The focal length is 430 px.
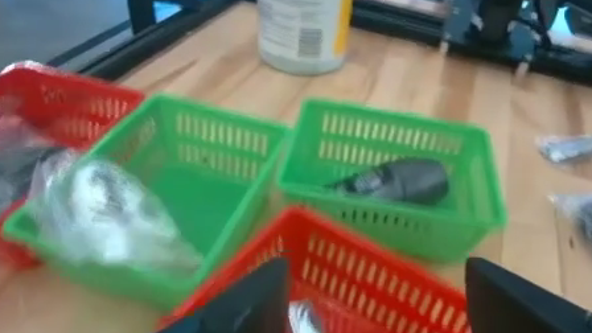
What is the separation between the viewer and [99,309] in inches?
10.50

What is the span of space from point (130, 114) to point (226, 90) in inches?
6.08

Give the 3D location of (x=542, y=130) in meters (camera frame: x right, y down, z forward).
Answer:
(0.272, -0.041, 0.448)

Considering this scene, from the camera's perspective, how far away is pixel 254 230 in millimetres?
321

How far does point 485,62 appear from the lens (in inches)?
22.23

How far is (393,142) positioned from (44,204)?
0.818 ft

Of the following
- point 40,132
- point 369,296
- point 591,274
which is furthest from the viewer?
point 40,132

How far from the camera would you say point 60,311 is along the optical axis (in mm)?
266

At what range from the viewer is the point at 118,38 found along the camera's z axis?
2.411 m

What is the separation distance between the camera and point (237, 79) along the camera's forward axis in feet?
1.601

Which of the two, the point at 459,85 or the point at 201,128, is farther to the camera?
the point at 459,85

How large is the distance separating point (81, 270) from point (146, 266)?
1.78 inches

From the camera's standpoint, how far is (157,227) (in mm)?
262

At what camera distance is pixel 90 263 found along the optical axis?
222mm

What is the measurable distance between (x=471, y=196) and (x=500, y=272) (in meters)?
0.241

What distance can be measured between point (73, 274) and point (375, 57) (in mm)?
425

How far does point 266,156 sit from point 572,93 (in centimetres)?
42.9

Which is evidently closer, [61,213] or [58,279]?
[61,213]

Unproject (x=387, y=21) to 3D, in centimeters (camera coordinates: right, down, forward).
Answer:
(13.0, -20.2, 60.3)

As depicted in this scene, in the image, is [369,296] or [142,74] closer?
[369,296]

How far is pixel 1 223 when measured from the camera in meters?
0.246

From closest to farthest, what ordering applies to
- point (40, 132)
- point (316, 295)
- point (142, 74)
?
point (316, 295), point (40, 132), point (142, 74)

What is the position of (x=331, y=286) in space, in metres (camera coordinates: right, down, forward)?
(0.023, 0.077, 0.270)
